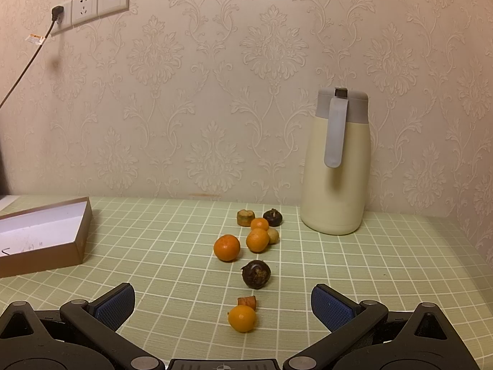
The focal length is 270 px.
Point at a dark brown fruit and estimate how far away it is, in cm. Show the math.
Position in the image: (256, 273)
Edge pixels: (245, 282), (267, 265)
Size in pixels = √((267 − 245)² + (282 − 265)²) = 28 px
Real size ≈ 3.9 cm
Depth = focal length × real size ÷ size in pixels = 270 × 3.9 ÷ 28 = 37.6 cm
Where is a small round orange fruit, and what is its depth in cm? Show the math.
Position in the image: (227, 247)
Edge pixels: (214, 254), (239, 242)
Size in pixels = √((239 − 214)² + (254 − 242)²) = 28 px
Real size ≈ 4.3 cm
Depth = focal length × real size ÷ size in pixels = 270 × 4.3 ÷ 28 = 41.5 cm
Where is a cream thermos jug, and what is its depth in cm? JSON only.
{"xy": [336, 164], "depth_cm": 38.0}
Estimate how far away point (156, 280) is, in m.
0.391
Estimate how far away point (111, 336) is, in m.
0.069
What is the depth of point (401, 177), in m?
0.532
